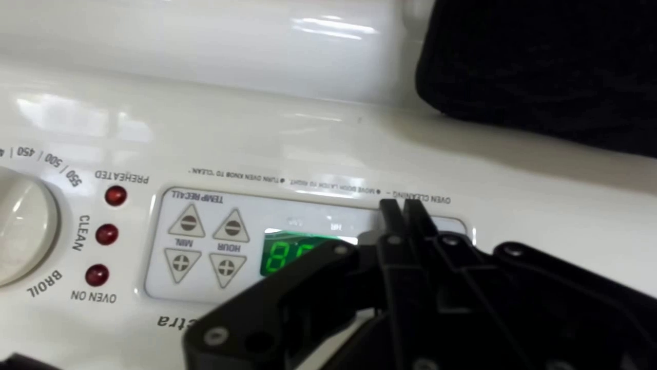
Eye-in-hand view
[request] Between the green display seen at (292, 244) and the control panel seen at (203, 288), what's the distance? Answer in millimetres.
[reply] 44 millimetres
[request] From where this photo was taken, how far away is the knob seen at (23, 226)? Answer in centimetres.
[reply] 15.6 centimetres
